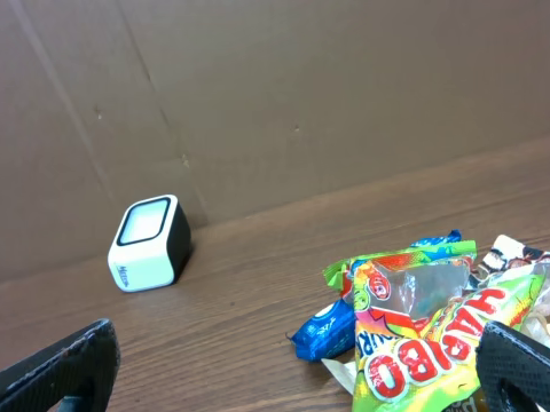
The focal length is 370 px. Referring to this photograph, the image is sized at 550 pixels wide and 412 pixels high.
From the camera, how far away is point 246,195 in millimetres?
646

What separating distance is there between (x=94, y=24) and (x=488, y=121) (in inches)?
24.43

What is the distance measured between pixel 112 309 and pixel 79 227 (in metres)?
0.237

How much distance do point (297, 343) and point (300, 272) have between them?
5.69 inches

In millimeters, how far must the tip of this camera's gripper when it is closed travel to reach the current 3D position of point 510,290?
186

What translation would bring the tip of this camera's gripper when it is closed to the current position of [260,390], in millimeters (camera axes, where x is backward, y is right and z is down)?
(-220, -17, 122)

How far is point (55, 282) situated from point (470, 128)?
0.741 m

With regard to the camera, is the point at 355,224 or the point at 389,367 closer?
the point at 389,367

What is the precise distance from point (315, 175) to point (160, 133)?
0.857 feet

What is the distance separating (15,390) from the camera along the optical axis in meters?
0.065

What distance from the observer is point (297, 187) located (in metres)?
0.638

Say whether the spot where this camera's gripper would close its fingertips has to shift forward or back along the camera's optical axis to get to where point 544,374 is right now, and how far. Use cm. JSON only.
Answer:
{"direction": "back", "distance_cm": 2.8}

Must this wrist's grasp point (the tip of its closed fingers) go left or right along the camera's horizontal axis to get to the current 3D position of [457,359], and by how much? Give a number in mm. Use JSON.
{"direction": "right", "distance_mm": 100}

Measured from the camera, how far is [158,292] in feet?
1.679

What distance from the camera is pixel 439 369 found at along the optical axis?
20.8 cm

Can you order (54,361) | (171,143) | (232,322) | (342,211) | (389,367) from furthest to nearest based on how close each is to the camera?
(171,143)
(342,211)
(232,322)
(389,367)
(54,361)

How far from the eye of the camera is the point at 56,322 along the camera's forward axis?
1.718 feet

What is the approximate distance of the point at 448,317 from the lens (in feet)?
0.767

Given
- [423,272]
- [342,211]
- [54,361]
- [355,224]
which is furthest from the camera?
[342,211]

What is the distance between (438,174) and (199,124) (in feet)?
1.268

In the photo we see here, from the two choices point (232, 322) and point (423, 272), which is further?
point (232, 322)

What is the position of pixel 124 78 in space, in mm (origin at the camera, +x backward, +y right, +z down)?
(-572, -227, -194)

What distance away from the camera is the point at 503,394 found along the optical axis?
0.265 ft

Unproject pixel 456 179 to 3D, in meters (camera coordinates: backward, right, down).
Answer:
(-0.543, 0.274, -0.041)

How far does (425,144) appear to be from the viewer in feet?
1.975

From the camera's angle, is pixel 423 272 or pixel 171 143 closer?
pixel 423 272

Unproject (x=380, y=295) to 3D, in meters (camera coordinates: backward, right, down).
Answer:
(-0.258, 0.075, 0.063)
